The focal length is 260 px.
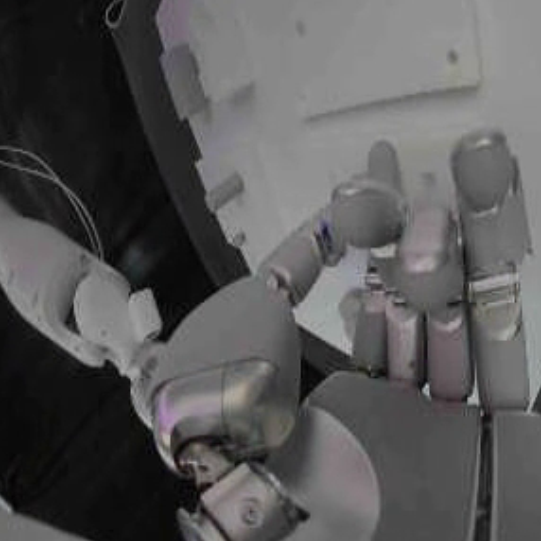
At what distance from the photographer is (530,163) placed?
6.3 cm

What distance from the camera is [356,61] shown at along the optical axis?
99mm

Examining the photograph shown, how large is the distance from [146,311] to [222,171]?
0.171 m

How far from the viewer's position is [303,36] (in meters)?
0.115

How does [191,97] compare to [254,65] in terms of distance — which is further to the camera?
[191,97]

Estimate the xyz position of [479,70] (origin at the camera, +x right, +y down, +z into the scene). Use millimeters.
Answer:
(76, -61, 61)

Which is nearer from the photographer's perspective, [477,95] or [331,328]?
[477,95]

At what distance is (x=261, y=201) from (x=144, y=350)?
0.214 m

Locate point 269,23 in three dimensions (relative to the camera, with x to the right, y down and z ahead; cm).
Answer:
(-0.8, -12.4, 13.3)

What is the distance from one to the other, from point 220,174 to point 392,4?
22.4cm

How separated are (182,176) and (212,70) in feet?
0.953

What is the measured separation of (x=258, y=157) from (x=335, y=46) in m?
0.118

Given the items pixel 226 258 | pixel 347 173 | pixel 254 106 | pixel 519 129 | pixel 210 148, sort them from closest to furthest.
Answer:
pixel 519 129 < pixel 347 173 < pixel 254 106 < pixel 210 148 < pixel 226 258

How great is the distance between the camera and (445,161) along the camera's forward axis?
9.1 cm

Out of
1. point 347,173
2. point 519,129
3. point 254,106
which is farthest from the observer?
point 254,106

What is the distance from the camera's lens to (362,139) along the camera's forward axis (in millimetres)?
126

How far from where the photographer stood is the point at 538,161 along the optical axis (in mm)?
60

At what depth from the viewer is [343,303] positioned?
0.216 metres

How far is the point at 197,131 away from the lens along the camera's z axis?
295 mm

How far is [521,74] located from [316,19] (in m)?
0.100

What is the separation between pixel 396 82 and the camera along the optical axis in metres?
0.090

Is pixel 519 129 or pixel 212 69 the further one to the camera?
pixel 212 69

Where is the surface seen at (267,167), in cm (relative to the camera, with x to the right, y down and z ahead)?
(-0.4, -6.9, 21.1)
